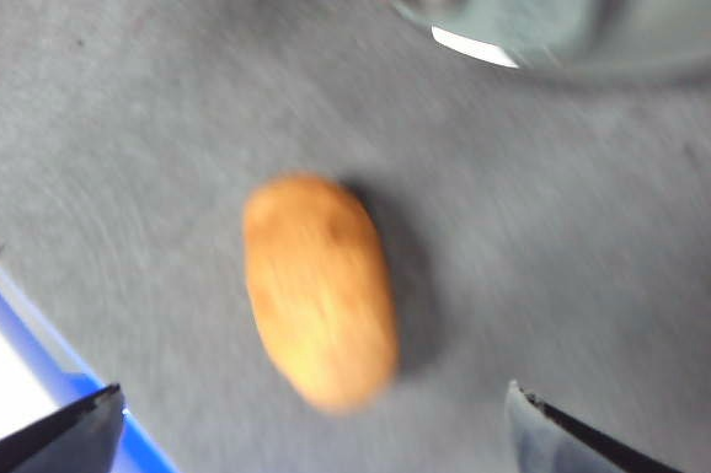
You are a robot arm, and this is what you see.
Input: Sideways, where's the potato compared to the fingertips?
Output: 0.002 m to the left.
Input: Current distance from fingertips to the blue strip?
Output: About 0.174 m.
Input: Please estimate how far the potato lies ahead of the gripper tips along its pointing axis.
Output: About 0.076 m.
